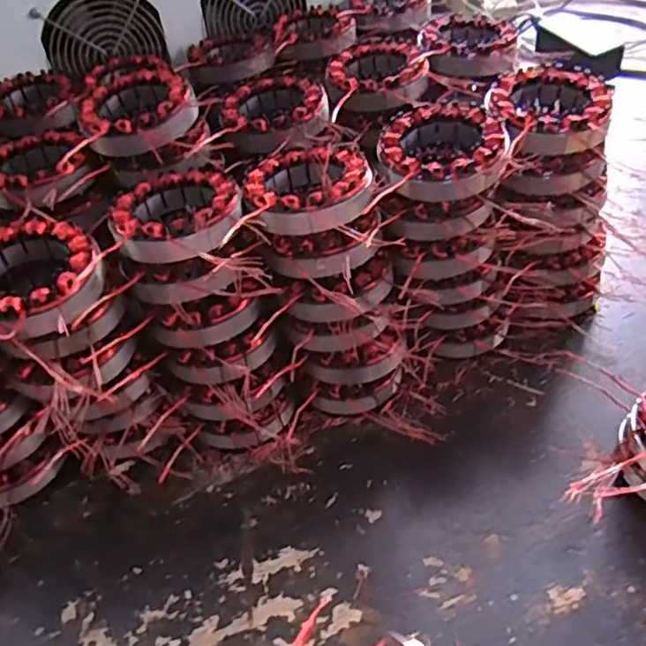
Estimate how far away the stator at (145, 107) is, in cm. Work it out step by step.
Endpoints: (86, 134), (190, 84)
Real span ≈ 8.8 cm
Apparent span = sqrt((190 - 86)^2 + (134 - 84)^2) = 115 px
Focal length ≈ 620 px
Distance = focal length * real span / apparent span = 620 * 8.8 / 115 = 47.4 cm
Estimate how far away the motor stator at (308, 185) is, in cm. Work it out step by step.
Endpoints: (243, 197), (373, 181)
Real span ≈ 8.9 cm
Apparent span = sqrt((373 - 243)^2 + (197 - 181)^2) = 131 px
Distance = focal length * real span / apparent span = 620 * 8.9 / 131 = 42.1 cm
